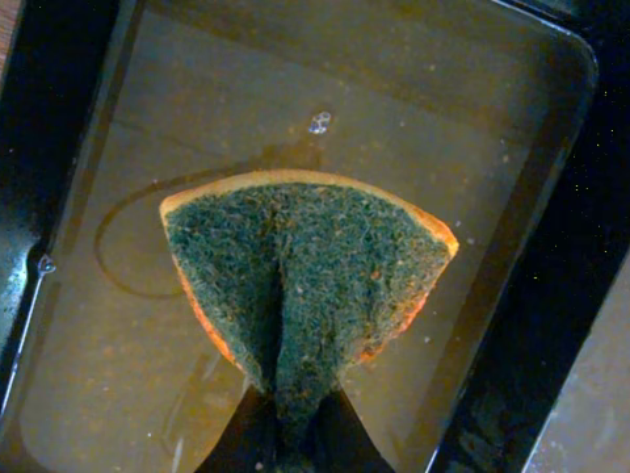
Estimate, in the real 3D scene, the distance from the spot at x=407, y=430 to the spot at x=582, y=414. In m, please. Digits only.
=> 0.077
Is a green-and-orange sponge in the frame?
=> Yes
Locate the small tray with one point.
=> x=75, y=393
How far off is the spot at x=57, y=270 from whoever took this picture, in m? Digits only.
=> 0.159
